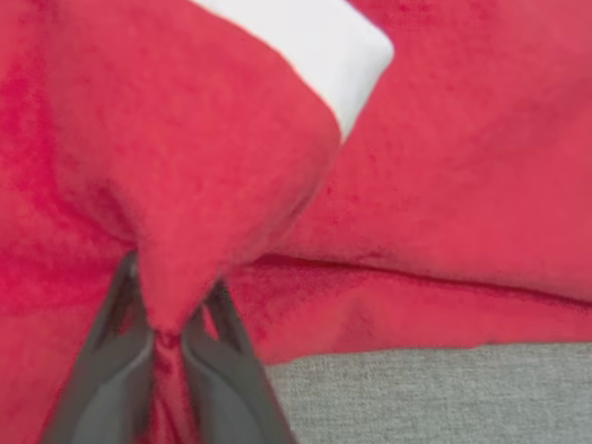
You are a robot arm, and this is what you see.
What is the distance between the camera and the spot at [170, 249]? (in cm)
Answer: 9 cm
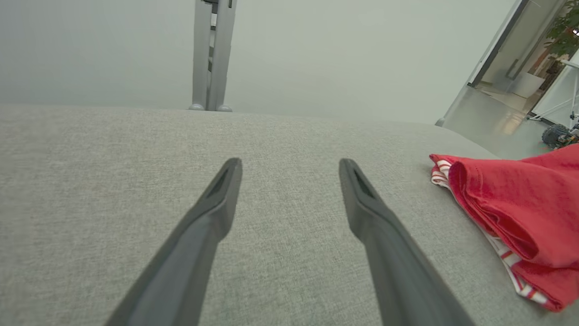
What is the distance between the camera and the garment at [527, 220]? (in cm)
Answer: 23 cm
